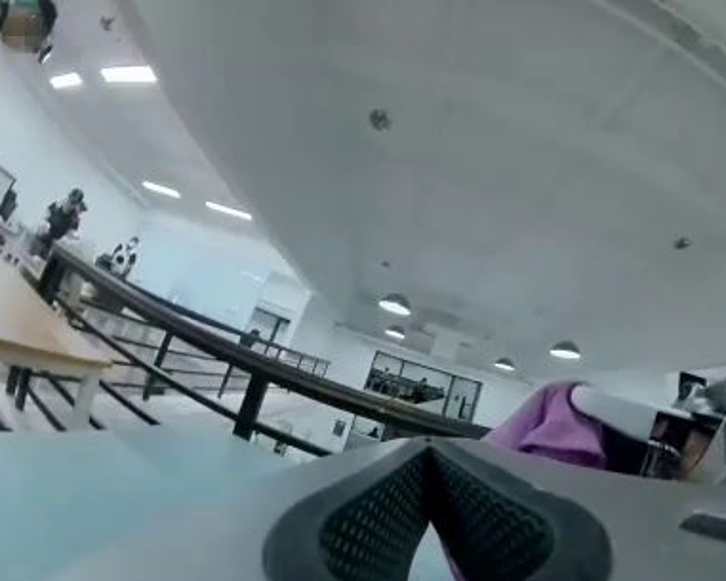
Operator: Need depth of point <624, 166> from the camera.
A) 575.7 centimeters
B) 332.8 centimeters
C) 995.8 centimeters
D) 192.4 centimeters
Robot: D) 192.4 centimeters
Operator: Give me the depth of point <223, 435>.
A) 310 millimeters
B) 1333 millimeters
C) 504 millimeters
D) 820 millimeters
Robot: D) 820 millimeters
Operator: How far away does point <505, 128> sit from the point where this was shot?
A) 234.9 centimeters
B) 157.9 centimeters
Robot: A) 234.9 centimeters
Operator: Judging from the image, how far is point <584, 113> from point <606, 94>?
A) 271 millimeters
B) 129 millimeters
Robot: A) 271 millimeters
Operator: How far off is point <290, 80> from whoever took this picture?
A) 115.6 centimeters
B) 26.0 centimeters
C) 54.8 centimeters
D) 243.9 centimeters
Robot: D) 243.9 centimeters
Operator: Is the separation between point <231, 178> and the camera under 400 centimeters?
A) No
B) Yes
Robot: B) Yes
